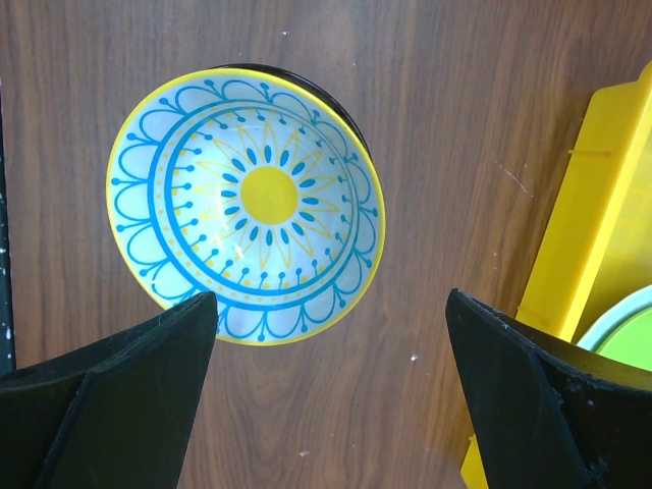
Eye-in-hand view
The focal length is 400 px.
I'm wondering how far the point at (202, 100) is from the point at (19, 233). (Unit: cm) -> It comes to 17.2 centimetres.
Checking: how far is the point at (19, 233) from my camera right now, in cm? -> Roughly 24.6 centimetres from the viewpoint.
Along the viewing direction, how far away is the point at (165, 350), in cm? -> 10.3 centimetres, roughly.
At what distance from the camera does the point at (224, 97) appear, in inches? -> Roughly 6.4 inches from the viewpoint.
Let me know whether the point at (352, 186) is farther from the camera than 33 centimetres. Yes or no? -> No
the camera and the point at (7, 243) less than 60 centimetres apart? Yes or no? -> Yes
